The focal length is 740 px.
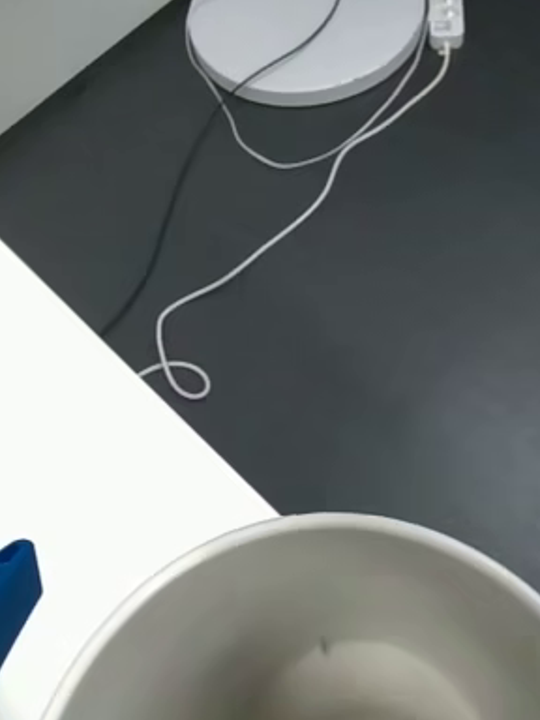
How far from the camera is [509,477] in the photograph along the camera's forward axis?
120.2 cm

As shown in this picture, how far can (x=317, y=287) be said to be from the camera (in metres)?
1.440

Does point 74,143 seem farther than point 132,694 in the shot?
Yes

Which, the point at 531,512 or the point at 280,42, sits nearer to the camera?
the point at 531,512

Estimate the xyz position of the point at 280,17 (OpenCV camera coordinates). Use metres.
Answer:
(0.025, -0.825, 1.751)

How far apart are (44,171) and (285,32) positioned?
25.64 inches

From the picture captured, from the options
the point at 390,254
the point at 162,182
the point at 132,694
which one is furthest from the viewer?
the point at 162,182

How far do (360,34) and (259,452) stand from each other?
3.328 feet

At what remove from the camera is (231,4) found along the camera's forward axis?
5.920ft

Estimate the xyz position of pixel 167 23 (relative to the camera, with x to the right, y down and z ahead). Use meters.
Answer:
(-0.261, -0.864, 1.883)

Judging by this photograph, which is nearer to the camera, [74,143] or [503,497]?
[503,497]

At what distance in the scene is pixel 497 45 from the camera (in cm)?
166.7

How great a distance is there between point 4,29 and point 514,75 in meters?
1.135

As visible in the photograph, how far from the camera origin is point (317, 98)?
1.640 meters

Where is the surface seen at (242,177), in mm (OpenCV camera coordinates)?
(-58, -398, 1605)

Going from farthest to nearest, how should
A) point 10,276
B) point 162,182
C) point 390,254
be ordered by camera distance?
1. point 162,182
2. point 390,254
3. point 10,276

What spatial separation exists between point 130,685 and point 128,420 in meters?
0.281

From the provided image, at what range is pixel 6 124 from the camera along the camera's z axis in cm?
177.7

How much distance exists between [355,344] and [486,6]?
0.981 meters

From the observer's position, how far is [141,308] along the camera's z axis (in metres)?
1.496

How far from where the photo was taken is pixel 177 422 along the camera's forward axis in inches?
21.85

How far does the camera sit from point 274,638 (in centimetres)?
40.2

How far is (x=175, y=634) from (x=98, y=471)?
0.839ft
